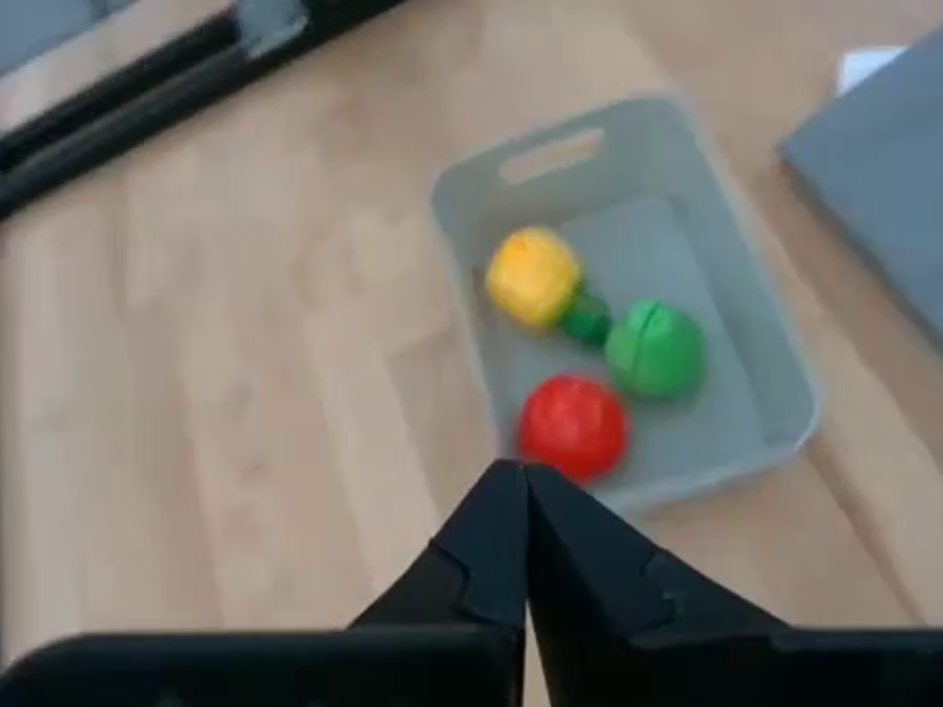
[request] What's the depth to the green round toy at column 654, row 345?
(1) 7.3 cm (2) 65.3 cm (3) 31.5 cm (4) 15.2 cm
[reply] 3
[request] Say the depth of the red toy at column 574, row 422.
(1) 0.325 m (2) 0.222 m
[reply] 1
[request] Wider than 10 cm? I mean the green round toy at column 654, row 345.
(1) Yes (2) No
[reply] 2
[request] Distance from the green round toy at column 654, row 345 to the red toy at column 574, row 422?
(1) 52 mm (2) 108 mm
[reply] 1
